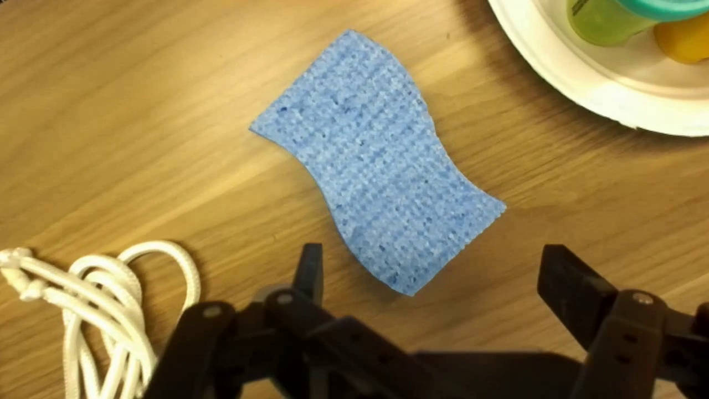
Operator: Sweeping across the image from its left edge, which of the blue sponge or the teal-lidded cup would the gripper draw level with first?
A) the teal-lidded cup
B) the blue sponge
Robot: B) the blue sponge
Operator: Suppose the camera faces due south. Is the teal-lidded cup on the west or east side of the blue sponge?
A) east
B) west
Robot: B) west
